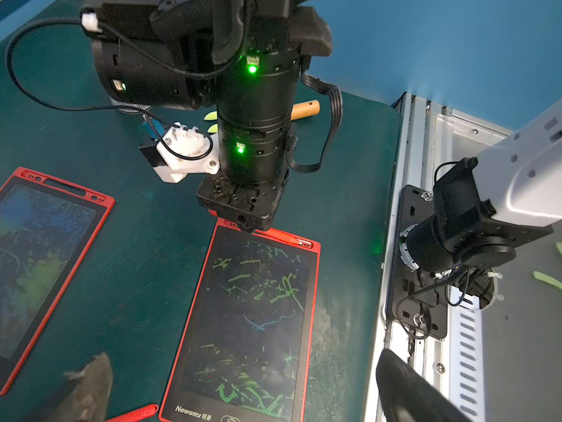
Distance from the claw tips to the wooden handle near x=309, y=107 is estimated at 41.4 centimeters.
